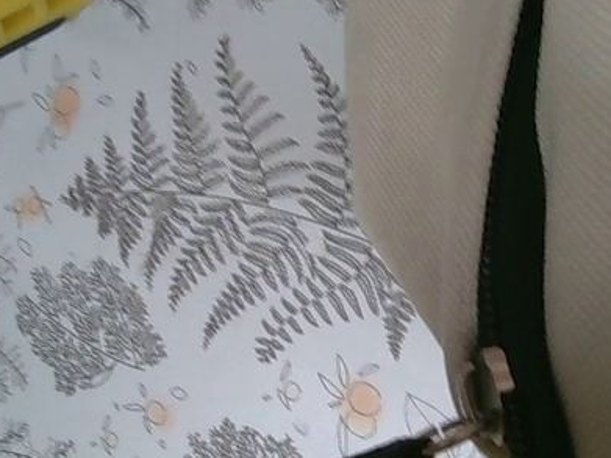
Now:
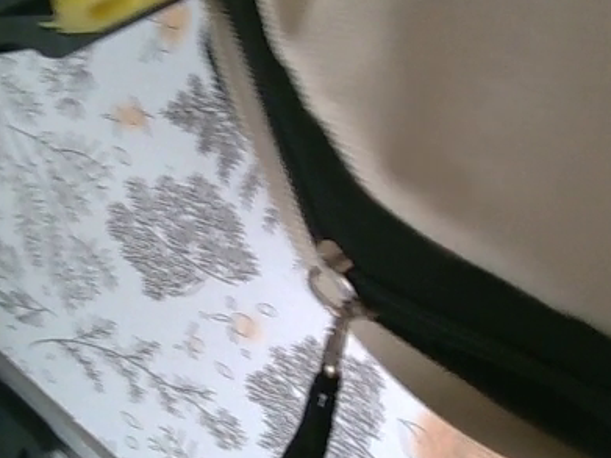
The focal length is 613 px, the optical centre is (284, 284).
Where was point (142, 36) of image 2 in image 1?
[38, 125]
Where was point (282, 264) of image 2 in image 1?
[189, 343]
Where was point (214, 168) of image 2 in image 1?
[116, 249]
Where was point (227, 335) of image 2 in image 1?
[142, 425]
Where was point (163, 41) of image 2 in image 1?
[56, 128]
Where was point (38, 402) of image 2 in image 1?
out of view
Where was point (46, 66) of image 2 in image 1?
out of view
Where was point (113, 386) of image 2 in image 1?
out of view
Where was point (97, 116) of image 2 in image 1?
out of view
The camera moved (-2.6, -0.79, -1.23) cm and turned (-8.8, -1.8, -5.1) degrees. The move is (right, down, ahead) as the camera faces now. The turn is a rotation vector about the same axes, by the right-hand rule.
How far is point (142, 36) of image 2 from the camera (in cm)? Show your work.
In image 1: (38, 125)
Lens distortion: small
Corrected for the turn = (38, 125) rotated by (8.8, 1.8, 5.1) degrees = (67, 0)
Parallax in x = 67 - 142 = -75 px
Pixels from centre = 67 - 284 = -217 px
Depth = (focal length * move right - pixels from centre * move ahead) / parallax = (613 * (-2.6) - (-217) * (-1.23)) / (-75) = (-1593.8 - 266.91) / (-75) = -1860.71 / (-75) = 24.8 cm
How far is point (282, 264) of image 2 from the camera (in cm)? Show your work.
In image 1: (189, 343)
Lens distortion: small
Corrected for the turn = (189, 343) rotated by (8.8, 1.8, 5.1) degrees = (208, 241)
Parallax in x = 208 - 282 = -74 px
Pixels from centre = 208 - 284 = -76 px
Depth = (focal length * move right - pixels from centre * move ahead) / parallax = (613 * (-2.6) - (-76) * (-1.23)) / (-74) = (-1593.8 - 93.48) / (-74) = -1687.28 / (-74) = 22.8 cm
